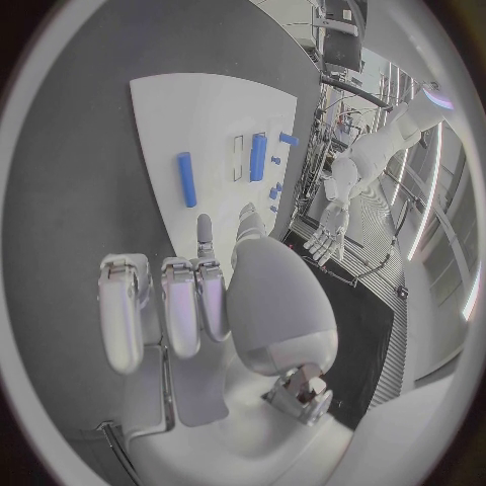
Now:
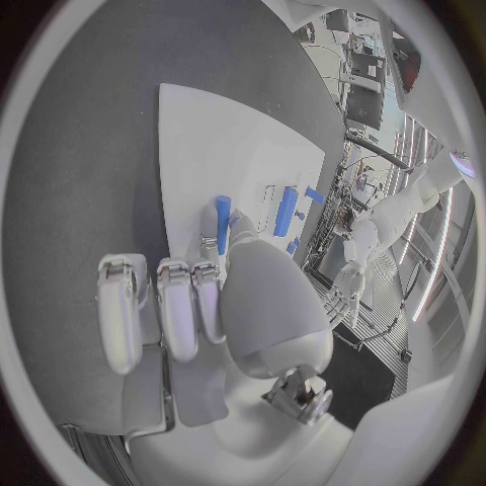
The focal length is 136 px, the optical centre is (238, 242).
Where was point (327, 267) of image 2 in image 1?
[316, 211]
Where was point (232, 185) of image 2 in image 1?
[202, 144]
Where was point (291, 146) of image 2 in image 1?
[255, 97]
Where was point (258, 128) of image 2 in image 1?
[218, 89]
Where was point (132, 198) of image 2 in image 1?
[121, 177]
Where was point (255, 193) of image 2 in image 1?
[225, 146]
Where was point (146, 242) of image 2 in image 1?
[138, 209]
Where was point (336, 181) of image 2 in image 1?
[316, 125]
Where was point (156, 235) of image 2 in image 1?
[145, 201]
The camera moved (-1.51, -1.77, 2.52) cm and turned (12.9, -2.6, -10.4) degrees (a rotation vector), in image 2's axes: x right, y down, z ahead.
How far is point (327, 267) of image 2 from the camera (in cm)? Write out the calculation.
Same point in image 1: (316, 211)
Lens distortion: too large to triangulate
Depth by eye: about 79.2 cm
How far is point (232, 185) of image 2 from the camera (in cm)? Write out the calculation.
Same point in image 1: (202, 144)
Lens distortion: too large to triangulate
Depth by eye: about 13.7 cm
